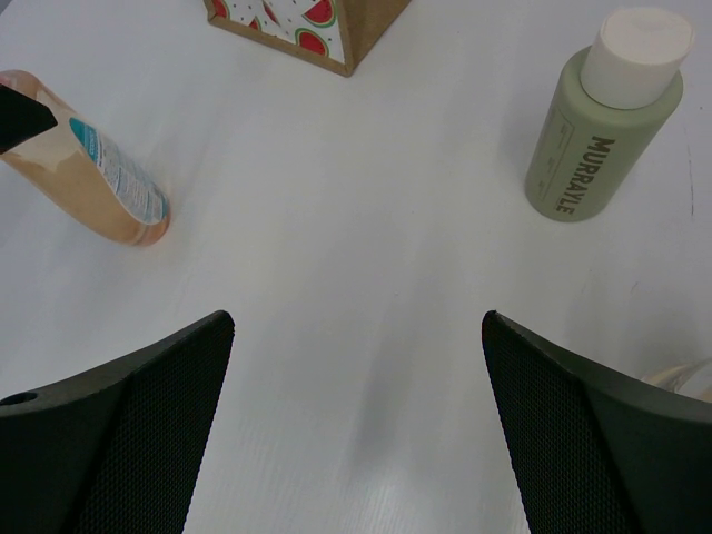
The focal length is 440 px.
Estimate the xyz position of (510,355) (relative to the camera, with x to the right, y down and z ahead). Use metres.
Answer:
(0.043, 0.024, 0.124)

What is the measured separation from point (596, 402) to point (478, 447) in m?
0.253

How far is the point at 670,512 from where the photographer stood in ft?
0.205

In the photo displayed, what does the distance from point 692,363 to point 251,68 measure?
499 mm

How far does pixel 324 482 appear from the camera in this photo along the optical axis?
0.314 m

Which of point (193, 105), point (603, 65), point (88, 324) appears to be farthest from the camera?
point (193, 105)

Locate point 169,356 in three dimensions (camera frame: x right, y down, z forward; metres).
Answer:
(-0.046, 0.021, 0.105)

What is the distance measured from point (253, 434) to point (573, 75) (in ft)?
1.104

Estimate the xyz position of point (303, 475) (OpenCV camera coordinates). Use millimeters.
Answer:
(-42, 151, 318)

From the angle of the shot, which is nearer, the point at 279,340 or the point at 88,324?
the point at 279,340

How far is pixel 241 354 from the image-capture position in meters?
0.362

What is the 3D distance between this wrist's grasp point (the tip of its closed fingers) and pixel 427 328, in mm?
204

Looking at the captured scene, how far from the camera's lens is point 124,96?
0.509 meters

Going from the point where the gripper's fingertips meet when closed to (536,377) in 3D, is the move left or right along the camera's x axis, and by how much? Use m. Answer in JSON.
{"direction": "right", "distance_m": 0.044}

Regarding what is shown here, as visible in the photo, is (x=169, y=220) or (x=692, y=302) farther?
(x=169, y=220)

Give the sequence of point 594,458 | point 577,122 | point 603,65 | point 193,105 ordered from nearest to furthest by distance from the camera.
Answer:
1. point 594,458
2. point 603,65
3. point 577,122
4. point 193,105

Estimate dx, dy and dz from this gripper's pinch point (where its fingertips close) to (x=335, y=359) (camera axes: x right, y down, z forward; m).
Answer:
(-0.019, 0.055, 0.198)

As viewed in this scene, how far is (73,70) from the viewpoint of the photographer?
0.543 m

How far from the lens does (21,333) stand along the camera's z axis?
1.337 ft

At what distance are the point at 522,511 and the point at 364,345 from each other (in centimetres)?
15.8

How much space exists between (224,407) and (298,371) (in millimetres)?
67

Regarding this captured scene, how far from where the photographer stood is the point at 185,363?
112 millimetres

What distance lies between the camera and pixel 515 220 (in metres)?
0.367

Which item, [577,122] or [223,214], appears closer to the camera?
[577,122]

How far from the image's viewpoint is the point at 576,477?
0.085m

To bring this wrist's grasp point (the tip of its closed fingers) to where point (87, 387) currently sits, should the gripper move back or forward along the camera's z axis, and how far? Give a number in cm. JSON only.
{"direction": "back", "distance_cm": 6.6}
